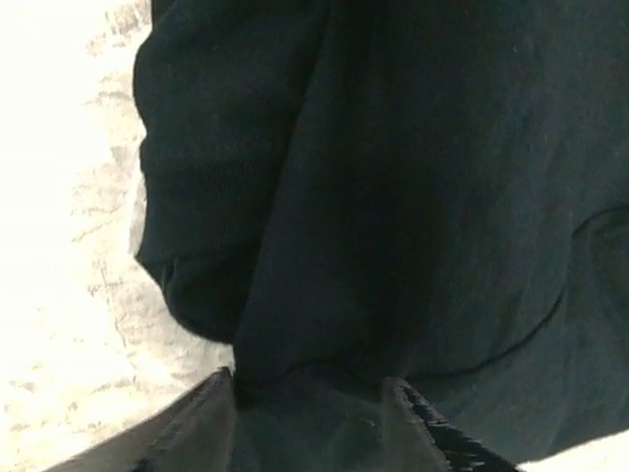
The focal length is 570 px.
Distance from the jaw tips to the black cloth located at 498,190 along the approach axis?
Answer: ~38 mm
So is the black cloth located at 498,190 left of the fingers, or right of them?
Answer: Right
